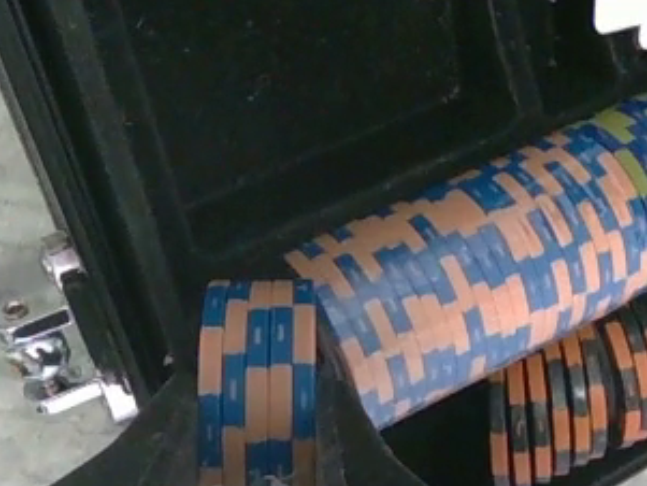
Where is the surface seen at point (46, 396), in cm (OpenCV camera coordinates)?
(-4.5, 2.5, 14.8)

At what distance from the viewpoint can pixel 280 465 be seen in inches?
4.96

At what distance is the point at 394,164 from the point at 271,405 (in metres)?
0.07

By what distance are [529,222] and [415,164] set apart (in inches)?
0.93

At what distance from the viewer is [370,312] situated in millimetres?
161

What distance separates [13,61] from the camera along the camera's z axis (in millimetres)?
120

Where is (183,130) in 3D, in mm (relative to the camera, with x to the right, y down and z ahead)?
(-25, -20, 169)

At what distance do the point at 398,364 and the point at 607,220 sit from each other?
4.9cm

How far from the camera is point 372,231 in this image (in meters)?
0.17

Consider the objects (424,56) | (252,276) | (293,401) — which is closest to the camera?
(293,401)

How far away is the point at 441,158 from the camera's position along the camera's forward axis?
0.583ft

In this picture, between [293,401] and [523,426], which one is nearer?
[293,401]

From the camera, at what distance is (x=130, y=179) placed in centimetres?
13.0

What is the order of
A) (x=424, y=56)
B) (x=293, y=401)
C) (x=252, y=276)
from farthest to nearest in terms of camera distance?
(x=424, y=56), (x=252, y=276), (x=293, y=401)

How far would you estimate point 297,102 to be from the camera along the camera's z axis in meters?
0.18

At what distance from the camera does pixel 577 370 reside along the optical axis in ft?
0.66

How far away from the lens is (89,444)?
0.642 ft

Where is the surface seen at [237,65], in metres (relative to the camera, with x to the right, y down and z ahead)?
(-0.016, -0.032, 0.169)

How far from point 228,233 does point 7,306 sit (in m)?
0.04

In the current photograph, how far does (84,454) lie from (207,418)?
3.23 inches

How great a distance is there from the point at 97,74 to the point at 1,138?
0.05 m
